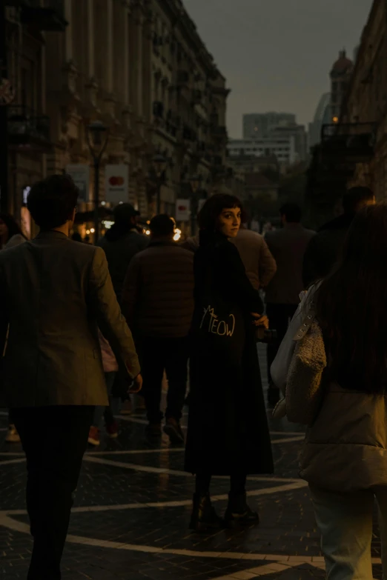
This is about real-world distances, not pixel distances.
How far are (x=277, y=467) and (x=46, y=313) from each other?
4.17 m

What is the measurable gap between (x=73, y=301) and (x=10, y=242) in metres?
4.57

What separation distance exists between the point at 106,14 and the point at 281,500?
159 feet

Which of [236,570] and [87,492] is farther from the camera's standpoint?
[87,492]

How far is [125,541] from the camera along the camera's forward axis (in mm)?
6969

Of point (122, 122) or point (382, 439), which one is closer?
point (382, 439)

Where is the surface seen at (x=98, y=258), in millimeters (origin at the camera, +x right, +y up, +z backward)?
(-438, 148, -5605)

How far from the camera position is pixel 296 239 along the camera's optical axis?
13.0m

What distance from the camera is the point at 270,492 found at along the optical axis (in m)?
8.31

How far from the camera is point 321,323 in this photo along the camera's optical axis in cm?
425

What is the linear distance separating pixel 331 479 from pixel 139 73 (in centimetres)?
6100

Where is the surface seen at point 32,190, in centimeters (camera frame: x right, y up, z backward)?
(-74, 46, -559)

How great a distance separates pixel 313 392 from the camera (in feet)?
14.0

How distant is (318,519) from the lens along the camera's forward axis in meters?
4.39

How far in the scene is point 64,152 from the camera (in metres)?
43.1

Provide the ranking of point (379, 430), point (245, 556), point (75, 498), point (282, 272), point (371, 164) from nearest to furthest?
point (379, 430), point (245, 556), point (75, 498), point (282, 272), point (371, 164)

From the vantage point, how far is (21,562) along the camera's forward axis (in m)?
6.49

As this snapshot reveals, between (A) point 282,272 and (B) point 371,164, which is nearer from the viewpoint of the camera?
(A) point 282,272

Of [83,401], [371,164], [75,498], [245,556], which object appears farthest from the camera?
[371,164]

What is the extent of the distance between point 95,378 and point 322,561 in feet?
5.87

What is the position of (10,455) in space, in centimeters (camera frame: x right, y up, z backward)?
(-150, -135, -990)

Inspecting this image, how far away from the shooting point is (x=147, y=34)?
66.7m

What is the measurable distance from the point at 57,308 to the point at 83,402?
1.48 feet
